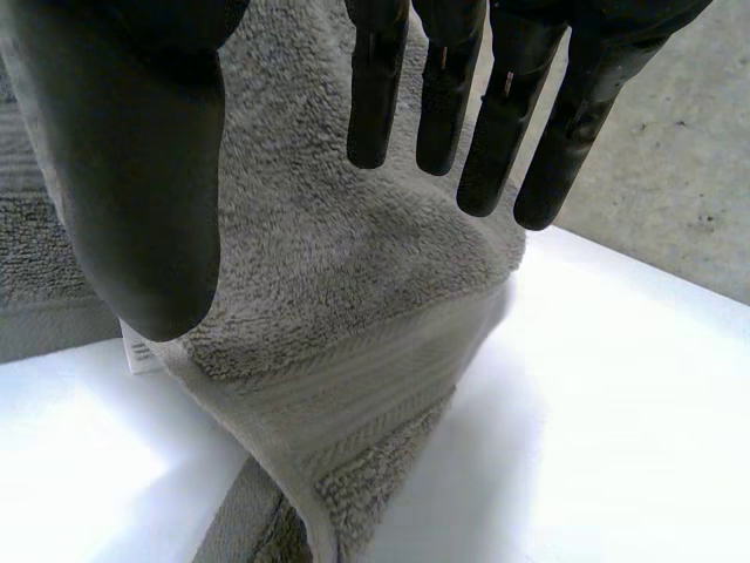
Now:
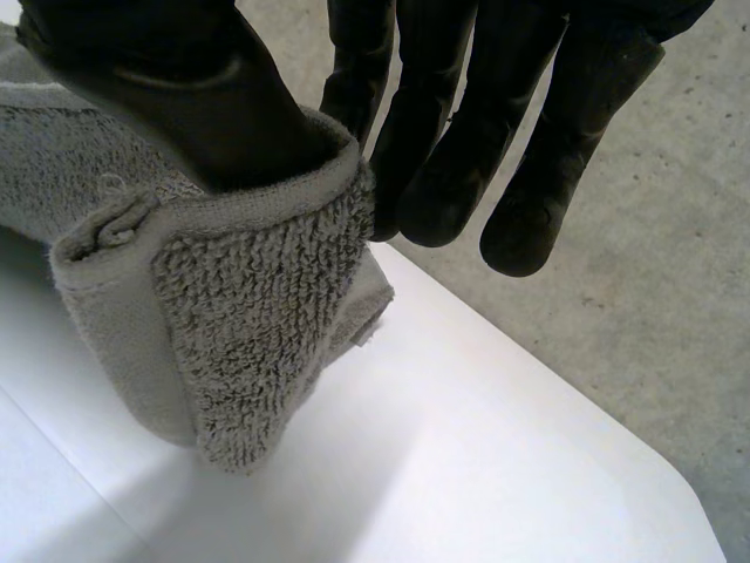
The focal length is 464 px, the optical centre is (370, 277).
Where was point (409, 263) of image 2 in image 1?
[657, 270]
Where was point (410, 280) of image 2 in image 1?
[673, 290]
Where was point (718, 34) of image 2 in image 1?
out of view
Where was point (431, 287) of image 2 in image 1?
[699, 293]
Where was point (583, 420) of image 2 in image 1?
out of view
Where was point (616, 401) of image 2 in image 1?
out of view
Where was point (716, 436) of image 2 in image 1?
out of view
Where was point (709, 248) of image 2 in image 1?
out of view
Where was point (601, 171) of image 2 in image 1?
out of view
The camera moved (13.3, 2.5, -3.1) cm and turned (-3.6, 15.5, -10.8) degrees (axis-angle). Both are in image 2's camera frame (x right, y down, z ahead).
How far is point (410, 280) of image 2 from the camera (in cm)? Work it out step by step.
In image 1: (673, 290)
Lens distortion: small
With the camera's turn undone = (673, 290) rotated by (3.6, -15.5, 10.8) degrees = (514, 300)
Parallax in x = 514 - 410 = 104 px
Pixels from centre = 514 - 370 = 144 px
Depth = (focal length · move right - pixels from centre · move ahead) / parallax = (464 · 13.3 - 144 · (-3.1)) / 104 = (6171.2 - (-446.4)) / 104 = 6617.6 / 104 = 63.6 cm
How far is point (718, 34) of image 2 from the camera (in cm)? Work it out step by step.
In image 1: out of view, so can't triangulate
Depth by eye ≈ 51.0 cm
